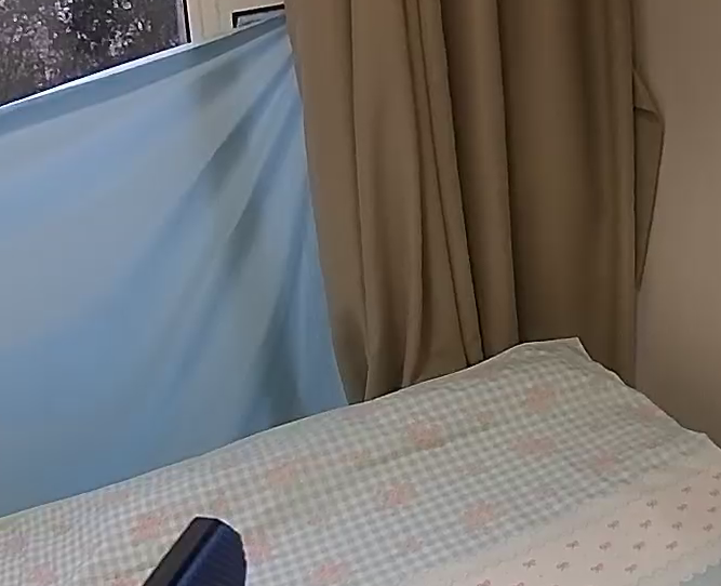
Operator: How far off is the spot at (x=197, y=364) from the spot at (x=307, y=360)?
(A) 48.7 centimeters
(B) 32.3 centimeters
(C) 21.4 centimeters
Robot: (C)
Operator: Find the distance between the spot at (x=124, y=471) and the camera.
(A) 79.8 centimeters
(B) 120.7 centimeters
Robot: (B)
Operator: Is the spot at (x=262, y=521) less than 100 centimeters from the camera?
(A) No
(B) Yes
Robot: (B)
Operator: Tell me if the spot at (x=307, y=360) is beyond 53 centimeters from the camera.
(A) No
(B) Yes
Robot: (B)
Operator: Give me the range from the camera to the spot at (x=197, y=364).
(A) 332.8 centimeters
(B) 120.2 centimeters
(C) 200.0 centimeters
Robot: (B)
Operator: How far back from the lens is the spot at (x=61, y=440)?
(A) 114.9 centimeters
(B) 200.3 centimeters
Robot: (A)
